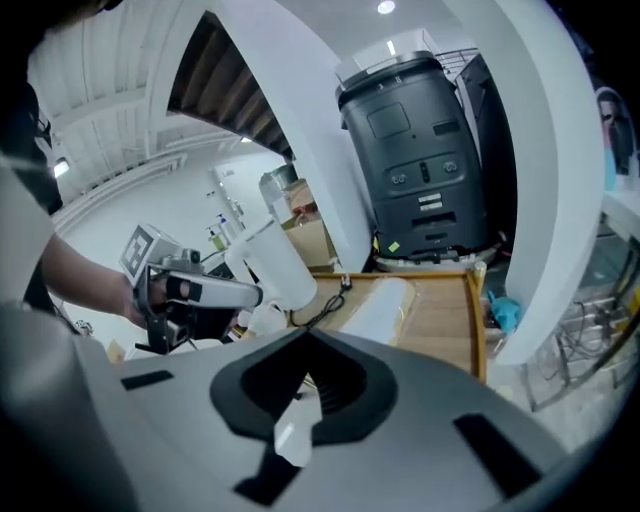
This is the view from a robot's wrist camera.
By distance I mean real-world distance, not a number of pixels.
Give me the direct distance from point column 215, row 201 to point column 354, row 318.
Roughly 330.6 cm
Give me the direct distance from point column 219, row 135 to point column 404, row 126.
Roughly 305.6 cm
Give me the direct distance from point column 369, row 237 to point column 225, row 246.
Roughly 103.5 cm
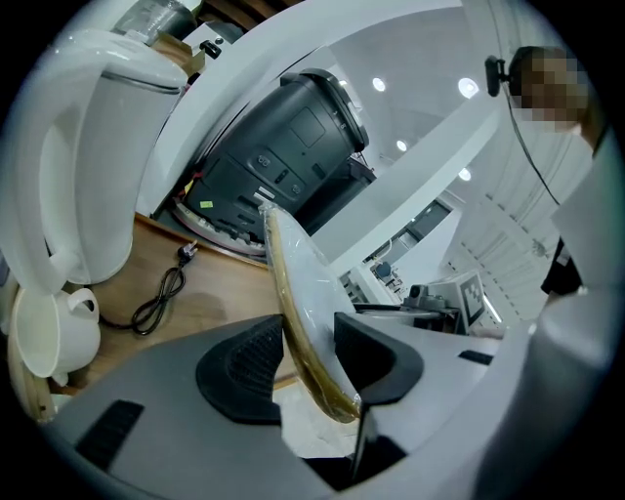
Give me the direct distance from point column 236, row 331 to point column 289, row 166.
Roughly 73.2 cm
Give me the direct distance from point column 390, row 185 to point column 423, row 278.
Roughly 517.7 cm
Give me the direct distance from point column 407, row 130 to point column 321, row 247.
Roughly 586.7 cm
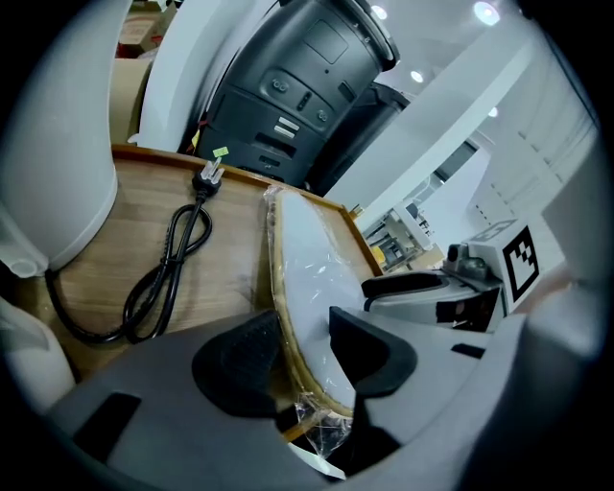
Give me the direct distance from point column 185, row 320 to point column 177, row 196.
Roughly 12.6 cm
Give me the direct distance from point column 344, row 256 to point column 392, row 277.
Roughly 9.7 cm
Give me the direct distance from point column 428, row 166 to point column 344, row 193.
Roughly 41.5 cm
